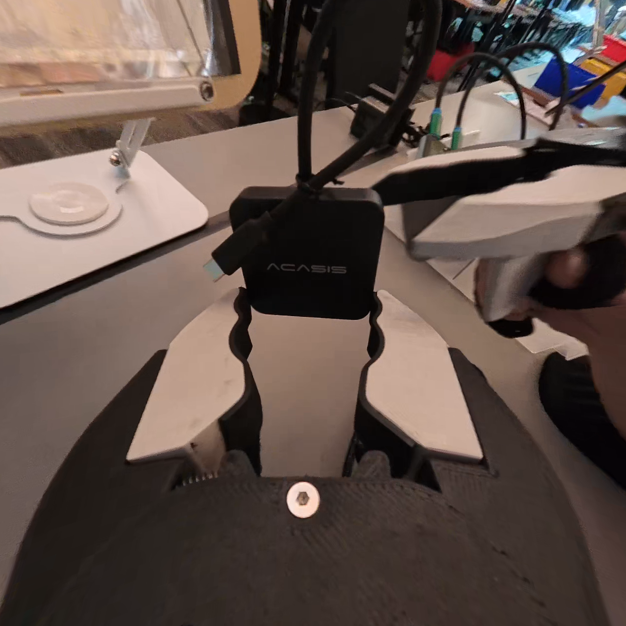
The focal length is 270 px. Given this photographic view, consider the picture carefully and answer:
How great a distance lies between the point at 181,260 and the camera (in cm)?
28.2

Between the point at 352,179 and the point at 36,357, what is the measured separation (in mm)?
451

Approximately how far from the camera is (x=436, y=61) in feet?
11.151

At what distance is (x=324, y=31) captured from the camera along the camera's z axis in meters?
0.071

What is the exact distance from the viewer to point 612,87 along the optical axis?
1639 mm

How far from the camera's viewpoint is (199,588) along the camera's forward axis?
40mm

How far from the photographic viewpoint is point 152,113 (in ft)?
0.628

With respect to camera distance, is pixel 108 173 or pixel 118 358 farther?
pixel 108 173

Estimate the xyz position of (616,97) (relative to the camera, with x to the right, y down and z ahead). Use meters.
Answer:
(1.927, -1.371, 1.725)

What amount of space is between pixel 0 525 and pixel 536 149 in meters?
0.359

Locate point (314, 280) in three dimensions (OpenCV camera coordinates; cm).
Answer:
(0.1, -1.5, 12.3)

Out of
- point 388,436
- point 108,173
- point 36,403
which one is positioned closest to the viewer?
point 388,436

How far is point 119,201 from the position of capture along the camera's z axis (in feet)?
0.961

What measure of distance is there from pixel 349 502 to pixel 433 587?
16 millimetres

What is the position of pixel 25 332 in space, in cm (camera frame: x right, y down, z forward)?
(-22.2, 1.5, 21.0)

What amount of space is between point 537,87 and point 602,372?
1.897 metres

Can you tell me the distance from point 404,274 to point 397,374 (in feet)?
0.999

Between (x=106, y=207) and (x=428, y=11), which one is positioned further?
(x=106, y=207)

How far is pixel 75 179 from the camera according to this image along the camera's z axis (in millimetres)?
294

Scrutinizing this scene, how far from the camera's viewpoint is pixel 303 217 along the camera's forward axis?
103 mm

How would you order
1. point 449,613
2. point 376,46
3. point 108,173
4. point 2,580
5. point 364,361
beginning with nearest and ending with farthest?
point 449,613
point 2,580
point 364,361
point 108,173
point 376,46

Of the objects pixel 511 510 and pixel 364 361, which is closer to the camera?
pixel 511 510

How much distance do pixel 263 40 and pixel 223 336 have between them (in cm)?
238.7
